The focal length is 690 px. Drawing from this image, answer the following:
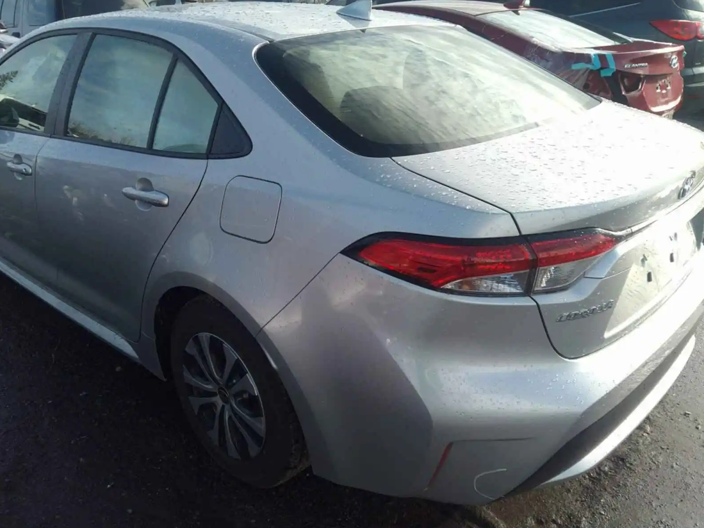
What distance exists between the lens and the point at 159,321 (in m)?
2.65

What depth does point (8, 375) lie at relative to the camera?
129 inches

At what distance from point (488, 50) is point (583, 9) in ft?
18.0

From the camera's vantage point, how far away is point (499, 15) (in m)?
5.85

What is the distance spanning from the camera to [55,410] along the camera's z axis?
3.01 meters

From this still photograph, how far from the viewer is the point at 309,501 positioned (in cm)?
253

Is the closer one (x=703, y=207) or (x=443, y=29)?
(x=703, y=207)

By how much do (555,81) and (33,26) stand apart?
33.4ft

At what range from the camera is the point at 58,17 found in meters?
10.4

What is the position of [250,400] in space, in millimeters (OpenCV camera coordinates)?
(-350, 472, 2359)

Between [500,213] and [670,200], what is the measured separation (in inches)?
28.3

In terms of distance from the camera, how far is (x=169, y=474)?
2635 mm

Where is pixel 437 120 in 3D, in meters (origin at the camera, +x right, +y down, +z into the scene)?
(0.29, -0.48, 2.33)

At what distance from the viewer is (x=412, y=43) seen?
2.83 meters

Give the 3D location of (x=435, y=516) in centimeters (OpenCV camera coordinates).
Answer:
(30, 90, 247)

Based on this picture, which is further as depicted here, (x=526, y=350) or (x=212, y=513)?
(x=212, y=513)

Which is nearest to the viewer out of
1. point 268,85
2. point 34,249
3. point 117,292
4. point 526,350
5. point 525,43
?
point 526,350

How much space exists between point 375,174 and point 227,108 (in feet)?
2.24

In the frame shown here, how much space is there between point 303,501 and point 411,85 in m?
1.58

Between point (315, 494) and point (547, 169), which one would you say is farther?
point (315, 494)

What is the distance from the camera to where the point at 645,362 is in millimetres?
2106

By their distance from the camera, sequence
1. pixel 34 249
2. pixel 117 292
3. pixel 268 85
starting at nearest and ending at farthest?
1. pixel 268 85
2. pixel 117 292
3. pixel 34 249

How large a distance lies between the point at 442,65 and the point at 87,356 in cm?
224
